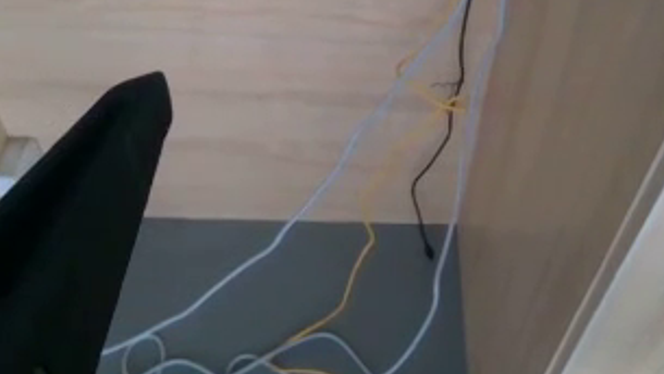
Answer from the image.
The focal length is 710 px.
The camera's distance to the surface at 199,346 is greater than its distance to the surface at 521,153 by 0.40 metres.
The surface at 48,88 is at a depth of 1.19 metres.
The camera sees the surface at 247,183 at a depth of 1.33 metres.
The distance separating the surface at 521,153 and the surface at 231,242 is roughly 0.67 metres.
